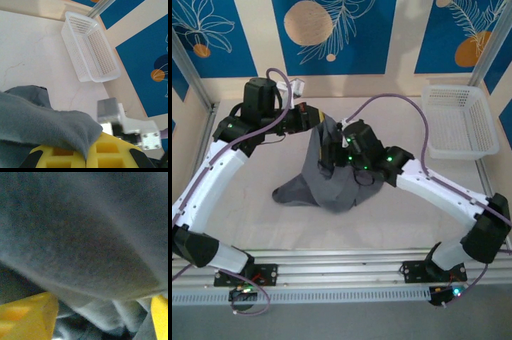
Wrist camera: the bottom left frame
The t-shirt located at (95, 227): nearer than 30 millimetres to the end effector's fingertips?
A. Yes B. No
B
